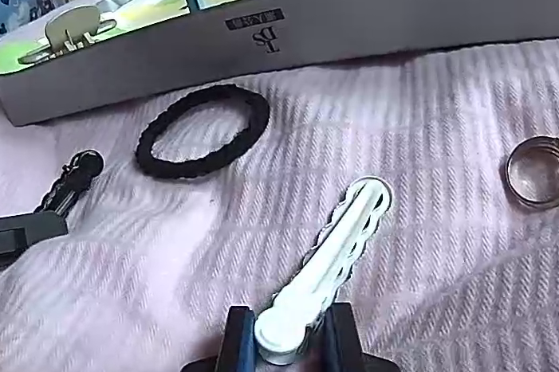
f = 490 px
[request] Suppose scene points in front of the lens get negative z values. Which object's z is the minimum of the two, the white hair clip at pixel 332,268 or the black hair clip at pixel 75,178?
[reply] the black hair clip
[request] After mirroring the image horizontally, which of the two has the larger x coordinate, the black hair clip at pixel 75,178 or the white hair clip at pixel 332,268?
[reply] the black hair clip
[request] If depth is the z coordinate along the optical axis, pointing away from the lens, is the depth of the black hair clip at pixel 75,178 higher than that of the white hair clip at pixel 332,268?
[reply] yes
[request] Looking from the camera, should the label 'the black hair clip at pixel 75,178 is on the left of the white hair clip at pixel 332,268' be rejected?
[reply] no
